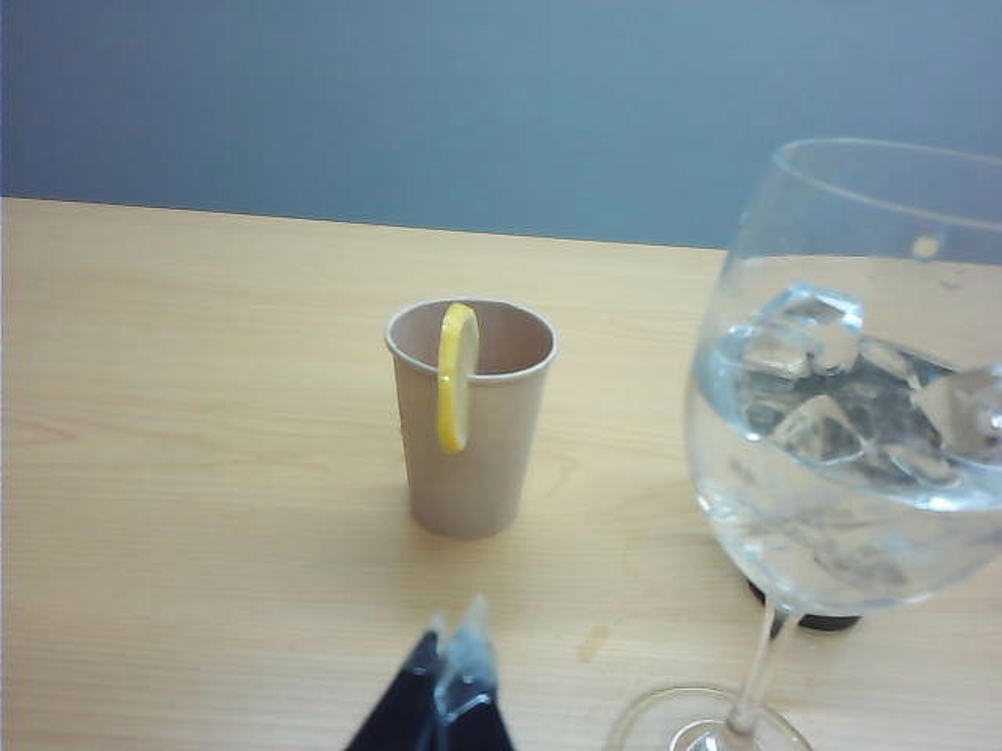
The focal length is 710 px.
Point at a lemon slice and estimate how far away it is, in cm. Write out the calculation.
Position in the image: (461, 335)
Opposite edges: (453, 453), (461, 304)
Apparent size = √((461 - 453)² + (453 - 304)²) = 149 px
True size ≈ 5.5 cm
Distance = focal length · true size / apparent size = 710 · 5.5 / 149 = 26.2 cm
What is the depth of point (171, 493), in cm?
33.9
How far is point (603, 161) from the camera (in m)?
0.665
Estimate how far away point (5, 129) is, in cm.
65.8
